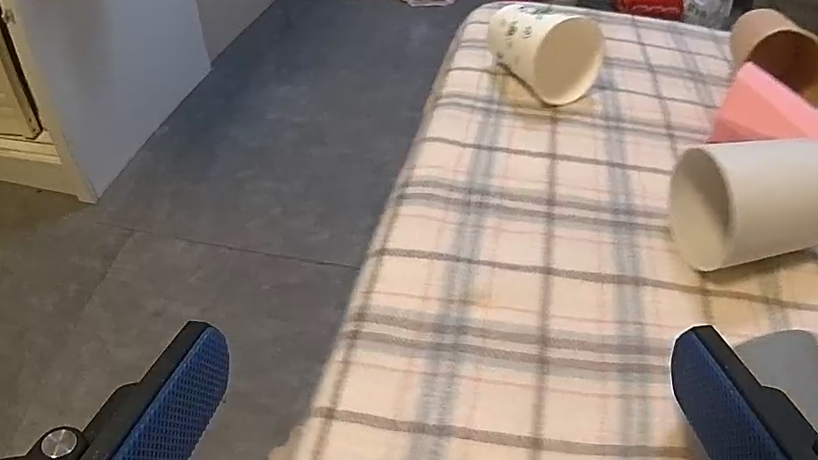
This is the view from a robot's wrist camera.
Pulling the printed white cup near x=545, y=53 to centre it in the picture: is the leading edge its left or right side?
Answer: Left.
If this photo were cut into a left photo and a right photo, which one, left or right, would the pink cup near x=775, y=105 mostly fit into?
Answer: Right.
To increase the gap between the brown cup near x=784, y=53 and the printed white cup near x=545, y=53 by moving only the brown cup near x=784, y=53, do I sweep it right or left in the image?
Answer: Right.
